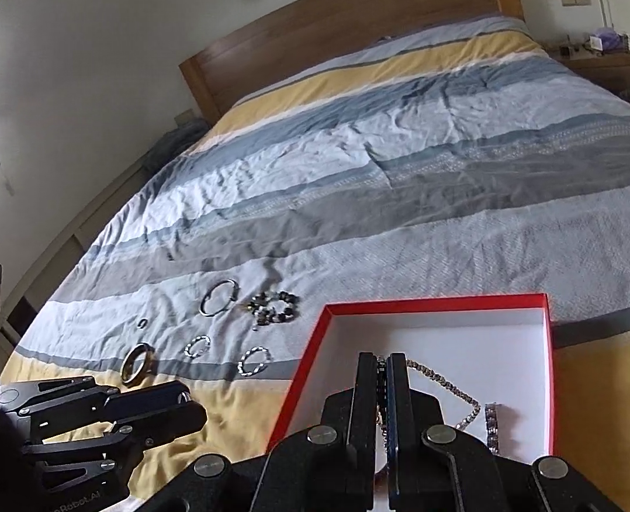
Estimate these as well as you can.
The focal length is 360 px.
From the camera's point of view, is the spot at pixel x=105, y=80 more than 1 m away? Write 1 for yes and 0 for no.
1

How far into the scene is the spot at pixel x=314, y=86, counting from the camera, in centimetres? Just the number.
140.3

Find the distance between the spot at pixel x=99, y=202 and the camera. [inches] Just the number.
70.8

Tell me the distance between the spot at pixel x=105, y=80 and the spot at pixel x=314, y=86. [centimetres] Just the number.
143.4

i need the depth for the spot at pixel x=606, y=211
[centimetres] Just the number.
30.2

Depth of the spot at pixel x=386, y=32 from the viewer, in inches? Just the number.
59.4

